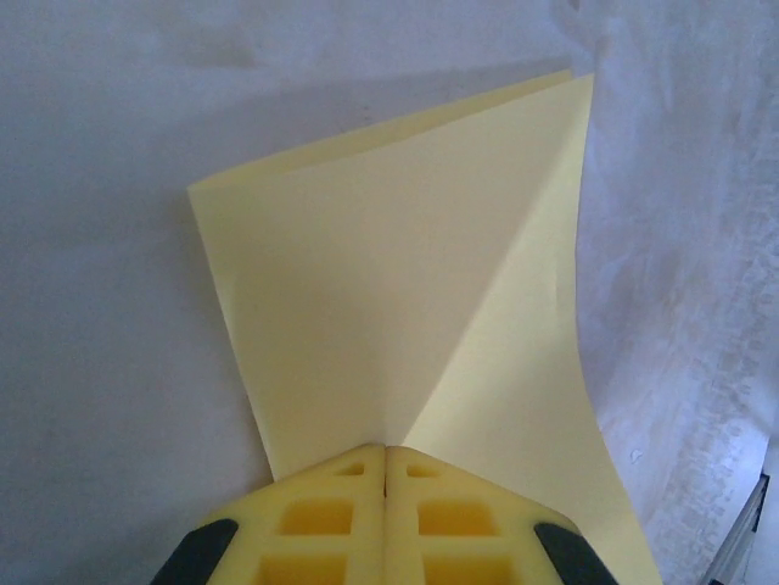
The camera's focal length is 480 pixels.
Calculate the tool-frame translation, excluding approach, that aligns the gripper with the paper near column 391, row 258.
1 mm right; 40 mm up
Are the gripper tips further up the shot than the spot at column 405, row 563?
yes
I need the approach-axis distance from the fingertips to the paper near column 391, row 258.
about 10 mm
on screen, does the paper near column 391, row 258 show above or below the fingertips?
above
